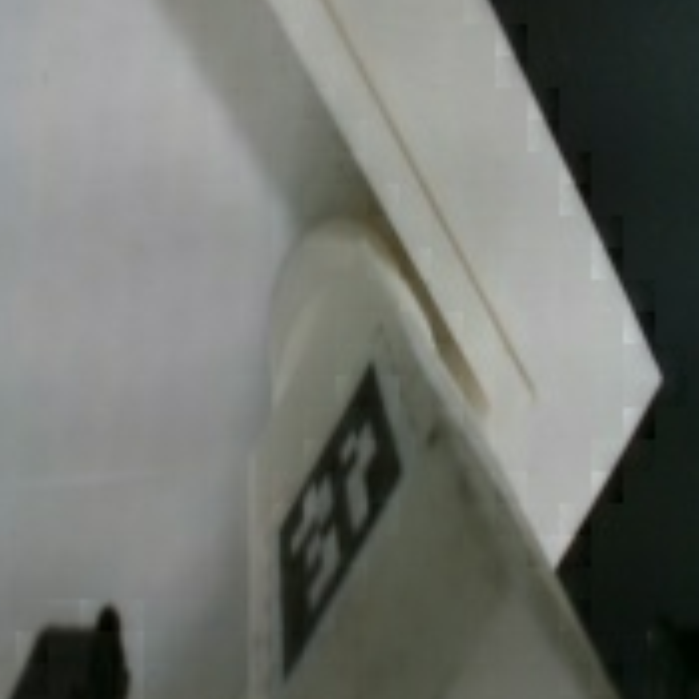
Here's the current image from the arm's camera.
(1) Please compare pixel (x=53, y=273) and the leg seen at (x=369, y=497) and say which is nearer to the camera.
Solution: The leg seen at (x=369, y=497)
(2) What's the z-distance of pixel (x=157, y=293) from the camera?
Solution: About 14.0cm
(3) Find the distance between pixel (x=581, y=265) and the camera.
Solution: About 12.6cm
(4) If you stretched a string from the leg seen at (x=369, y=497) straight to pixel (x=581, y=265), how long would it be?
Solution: About 7.0cm
